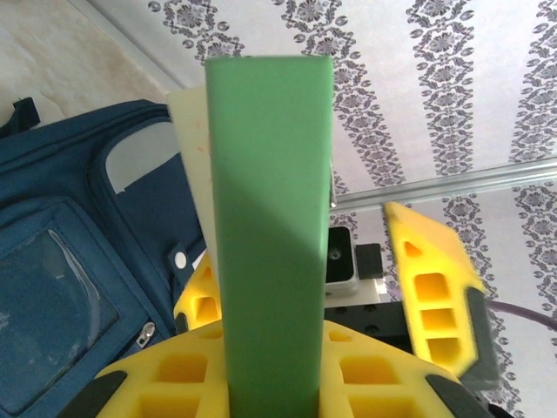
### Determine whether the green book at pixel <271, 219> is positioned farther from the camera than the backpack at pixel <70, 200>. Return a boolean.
False

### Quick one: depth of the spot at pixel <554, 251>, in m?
0.632m

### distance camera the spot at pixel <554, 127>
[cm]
58.6cm

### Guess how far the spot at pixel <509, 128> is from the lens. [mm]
593mm

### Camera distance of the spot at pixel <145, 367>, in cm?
6.5cm

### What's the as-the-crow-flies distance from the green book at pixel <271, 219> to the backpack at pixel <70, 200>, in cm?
21.4cm

